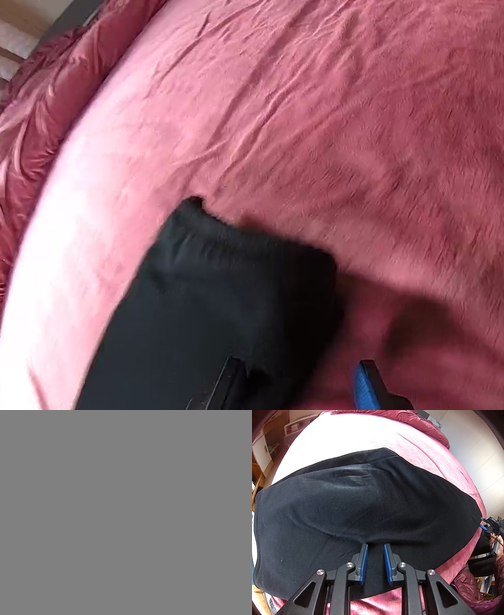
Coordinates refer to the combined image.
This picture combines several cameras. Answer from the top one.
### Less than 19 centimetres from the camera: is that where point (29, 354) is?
no

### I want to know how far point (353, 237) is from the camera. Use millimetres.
It's 143 millimetres away.

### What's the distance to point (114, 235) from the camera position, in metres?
Point (114, 235) sits about 0.299 metres away.

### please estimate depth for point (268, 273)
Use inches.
About 5.4 inches from the camera.

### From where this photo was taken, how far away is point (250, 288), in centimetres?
About 14.3 centimetres.

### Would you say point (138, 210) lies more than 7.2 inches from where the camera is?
yes

